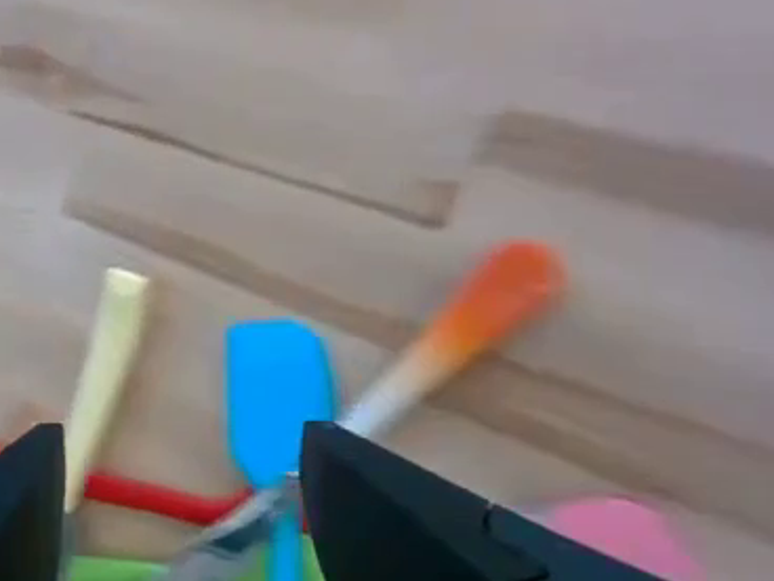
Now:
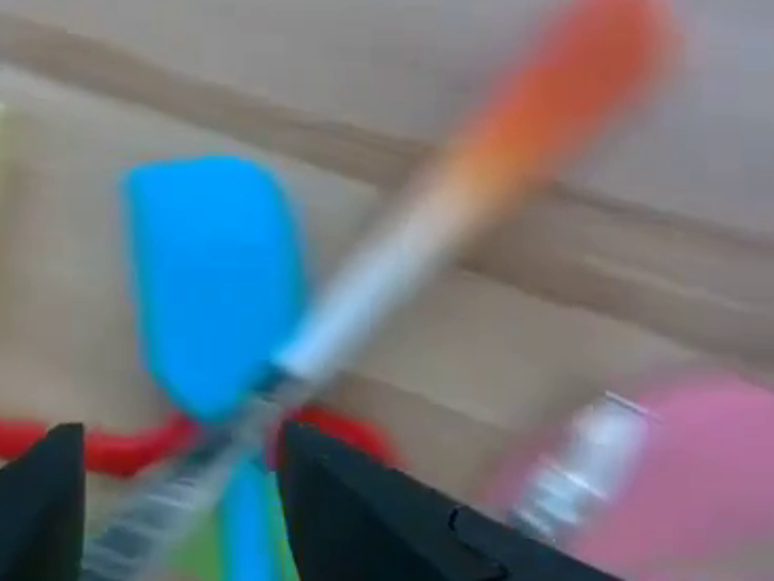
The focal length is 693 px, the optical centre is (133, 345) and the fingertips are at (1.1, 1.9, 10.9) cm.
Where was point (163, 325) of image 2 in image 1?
[238, 424]
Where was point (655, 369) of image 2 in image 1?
[577, 489]
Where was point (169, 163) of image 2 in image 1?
[254, 322]
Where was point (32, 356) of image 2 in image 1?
[156, 439]
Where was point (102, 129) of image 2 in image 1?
[214, 298]
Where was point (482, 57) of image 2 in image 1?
[447, 272]
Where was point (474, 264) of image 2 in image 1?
[444, 403]
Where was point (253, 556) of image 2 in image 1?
out of view
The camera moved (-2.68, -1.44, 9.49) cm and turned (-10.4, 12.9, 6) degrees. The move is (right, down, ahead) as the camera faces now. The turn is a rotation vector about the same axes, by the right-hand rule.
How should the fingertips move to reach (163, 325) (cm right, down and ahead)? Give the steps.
Match in image 1: (238, 424)
Lens distortion: small
Without the rotation = (238, 424) rotated by (10.4, -12.9, -6) degrees = (82, 294)
Parallax in x = 82 − 163 = -81 px
Pixels from centre = 82 − 133 = -51 px
Depth = (focal length × move right − pixels from centre × move ahead) / parallax = (693 × (-2.68) − (-51) × 9.49) / (-81) = (-1857.24 − (-483.99)) / (-81) = -1373.25 / (-81) = 17.0 cm
Right of the camera = (x − centre x) × depth / focal length = (163 − 133) × 17.0 / 693 = 0.7 cm
Down from the camera = (y − centre y) × depth / focal length = (325 − 345) × 17.0 / 693 = -0.5 cm
From the fingertips = (right, down, depth) − fingertips = (0.7, -0.5, 17.0) − (1.1, 1.9, 10.9) = (-0.4, -2.4, 6.1) cm
Would closing now pinch that exact spot? no
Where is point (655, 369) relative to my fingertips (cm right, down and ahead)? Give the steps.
Match in image 1: (577, 489)
Lens distortion: small
Without the rotation = (577, 489) rotated by (10.4, -12.9, -6) degrees = (382, 319)
Parallax in x = 382 − 655 = -273 px
Pixels from centre = 382 − 133 = 249 px
Depth = (focal length × move right − pixels from centre × move ahead) / parallax = (693 × (-2.68) − 249 × 9.49) / (-273) = (-1857.24 − 2363.01) / (-273) = -4220.25 / (-273) = 15.5 cm
Right of the camera ≈ 11.9 cm
Down from the camera ≈ 0.5 cm
From the fingertips = (right, down, depth) − fingertips = (11.9, 0.5, 15.5) − (1.1, 1.9, 10.9) = (10.8, -1.4, 4.6) cm
Would closing now pinch that exact spot? no
